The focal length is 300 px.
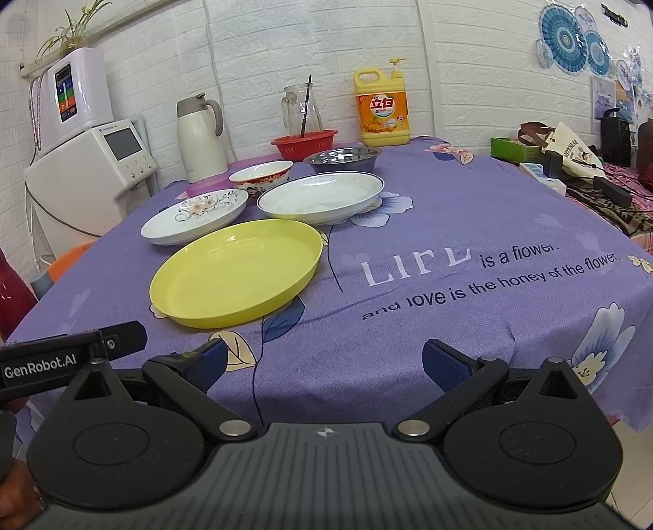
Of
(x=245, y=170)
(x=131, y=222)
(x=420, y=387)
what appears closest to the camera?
(x=420, y=387)

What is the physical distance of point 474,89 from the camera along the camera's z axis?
2.724ft

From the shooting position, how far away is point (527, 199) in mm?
362

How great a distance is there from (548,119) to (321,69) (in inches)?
35.49

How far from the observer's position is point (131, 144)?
2.512ft

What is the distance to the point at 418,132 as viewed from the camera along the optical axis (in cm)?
91.3

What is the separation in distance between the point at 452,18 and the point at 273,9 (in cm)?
58.5

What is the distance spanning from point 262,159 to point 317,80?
309mm

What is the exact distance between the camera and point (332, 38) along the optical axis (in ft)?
2.454

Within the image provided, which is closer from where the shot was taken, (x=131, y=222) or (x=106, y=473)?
(x=106, y=473)

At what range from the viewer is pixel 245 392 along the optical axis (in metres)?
0.176

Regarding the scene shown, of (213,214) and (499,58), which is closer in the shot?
(213,214)

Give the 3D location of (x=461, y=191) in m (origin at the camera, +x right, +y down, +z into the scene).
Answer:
(0.201, -0.110, 0.416)

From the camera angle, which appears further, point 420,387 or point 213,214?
point 213,214

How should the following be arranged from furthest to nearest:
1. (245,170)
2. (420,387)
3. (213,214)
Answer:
(245,170) > (213,214) > (420,387)

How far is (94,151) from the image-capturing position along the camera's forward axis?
633mm

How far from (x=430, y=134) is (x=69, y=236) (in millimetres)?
1276

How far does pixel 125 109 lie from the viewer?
787 millimetres

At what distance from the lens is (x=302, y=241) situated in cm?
32.3

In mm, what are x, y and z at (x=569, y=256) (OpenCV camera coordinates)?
(240, -9, 231)

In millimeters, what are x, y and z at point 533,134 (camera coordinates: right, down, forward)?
(668, -424, 754)

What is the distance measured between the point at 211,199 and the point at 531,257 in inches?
19.34

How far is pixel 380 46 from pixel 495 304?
91.2 centimetres
